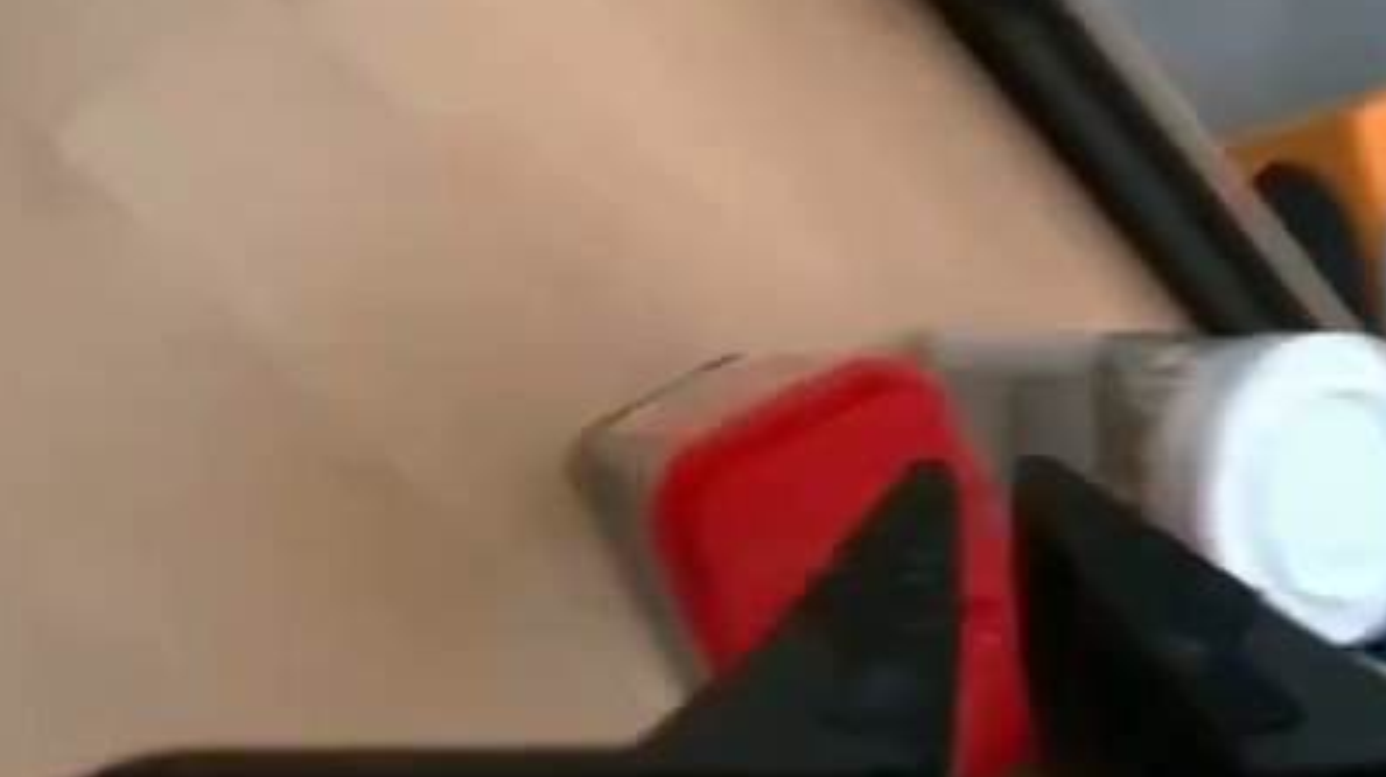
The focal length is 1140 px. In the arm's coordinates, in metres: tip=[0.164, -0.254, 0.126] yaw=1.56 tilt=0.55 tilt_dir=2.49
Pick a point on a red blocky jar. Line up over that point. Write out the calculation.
Red blocky jar: at (792, 512)
Where the gripper would land: (798, 488)
Gap right in the picture ~ -0.001 m
Gap up in the picture ~ -0.004 m
Picture right, in the arm's axes = (cos(yaw), sin(yaw)) = (cos(1.56), sin(1.56)) = (0.011, 1.000)
Picture up, in the arm's axes = (-sin(yaw), cos(yaw)) = (-1.000, 0.011)
Move = gap right * picture right + gap up * picture up = -0.001 * (0.011, 1.000) + (-0.004) * (-1.000, 0.011) = (0.004, -0.001) m
Target = tip + move = (0.164, -0.254) + (0.004, -0.001) = (0.168, -0.255) m
Distance to move = sqrt(0.004**2 + (-0.001)**2) = 0.004 m
Already lined up (within 0.02 m)? 0.004 < 0.02, so yes
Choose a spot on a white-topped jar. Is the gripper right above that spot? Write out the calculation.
White-topped jar: at (1324, 484)
Where the gripper would land: (798, 488)
Gap right in the picture ~ 0.069 m
Gap up in the picture ~ 0.001 m
Picture right, in the arm's axes = (cos(yaw), sin(yaw)) = (cos(1.56), sin(1.56)) = (0.011, 1.000)
Picture up, in the arm's axes = (-sin(yaw), cos(yaw)) = (-1.000, 0.011)
Move = gap right * picture right + gap up * picture up = 0.069 * (0.011, 1.000) + 0.001 * (-1.000, 0.011) = (0.000, 0.069) m
Target = tip + move = (0.164, -0.254) + (0.000, 0.069) = (0.164, -0.185) m
Distance to move = sqrt(0.000**2 + 0.069**2) = 0.069 m
Lined up (within 0.02 m)? 0.069 >= 0.02, so no
